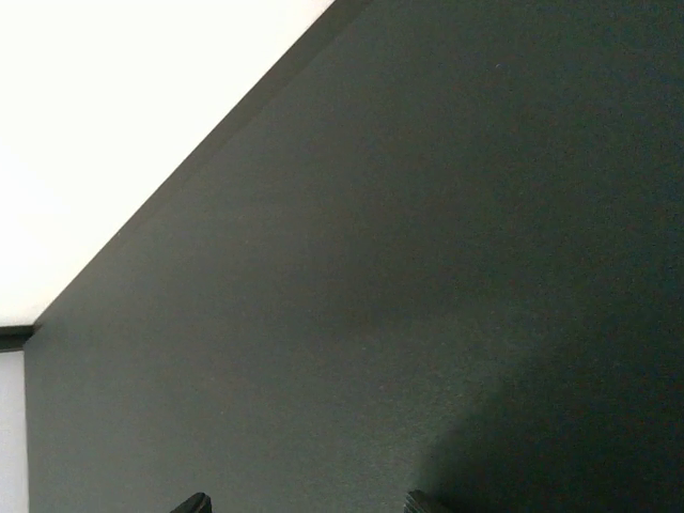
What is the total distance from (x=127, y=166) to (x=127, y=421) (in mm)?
155

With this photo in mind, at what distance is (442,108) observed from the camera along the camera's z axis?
0.376 feet

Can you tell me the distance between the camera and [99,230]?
0.971ft

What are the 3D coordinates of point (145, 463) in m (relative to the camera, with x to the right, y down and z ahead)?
(-0.109, 0.115, 0.245)

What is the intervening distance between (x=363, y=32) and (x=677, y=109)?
82mm

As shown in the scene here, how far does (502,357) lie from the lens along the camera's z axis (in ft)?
0.335

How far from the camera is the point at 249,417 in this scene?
17.2cm

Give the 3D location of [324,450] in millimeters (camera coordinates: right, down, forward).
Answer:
(-6, 59, 141)

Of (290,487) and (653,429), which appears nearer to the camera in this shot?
(653,429)

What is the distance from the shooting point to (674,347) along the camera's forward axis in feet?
0.268

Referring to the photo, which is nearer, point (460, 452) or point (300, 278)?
point (460, 452)

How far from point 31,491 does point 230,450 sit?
48.5 centimetres

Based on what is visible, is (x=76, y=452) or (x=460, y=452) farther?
(x=76, y=452)

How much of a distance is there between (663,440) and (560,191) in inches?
1.83

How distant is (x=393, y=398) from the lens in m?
0.123

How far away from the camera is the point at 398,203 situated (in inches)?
4.88

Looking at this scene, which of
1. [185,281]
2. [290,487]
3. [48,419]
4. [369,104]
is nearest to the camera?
[369,104]

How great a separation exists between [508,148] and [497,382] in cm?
5.0

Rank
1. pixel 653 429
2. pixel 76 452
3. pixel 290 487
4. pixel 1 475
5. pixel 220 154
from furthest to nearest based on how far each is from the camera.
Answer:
pixel 1 475
pixel 76 452
pixel 220 154
pixel 290 487
pixel 653 429

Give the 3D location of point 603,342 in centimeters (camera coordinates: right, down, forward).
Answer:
(4.7, 1.6, 8.9)

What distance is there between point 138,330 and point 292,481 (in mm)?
150

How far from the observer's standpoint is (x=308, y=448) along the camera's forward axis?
147 mm

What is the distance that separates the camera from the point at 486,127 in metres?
0.107
